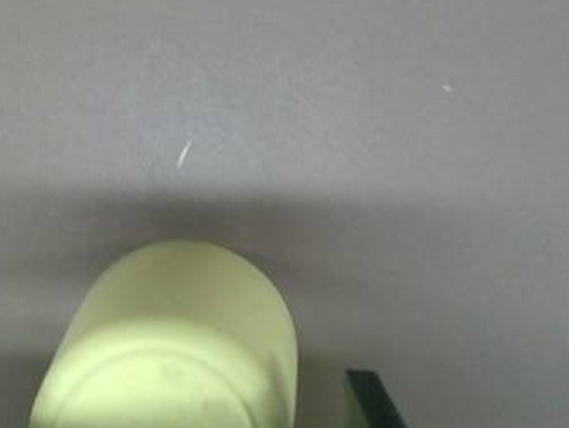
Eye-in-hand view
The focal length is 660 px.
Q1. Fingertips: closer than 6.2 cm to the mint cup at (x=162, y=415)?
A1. yes

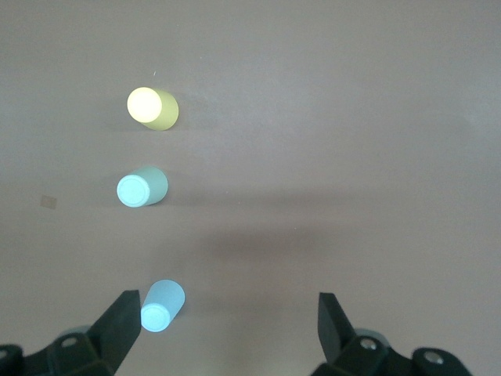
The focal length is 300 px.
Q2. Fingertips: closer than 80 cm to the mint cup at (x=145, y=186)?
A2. yes

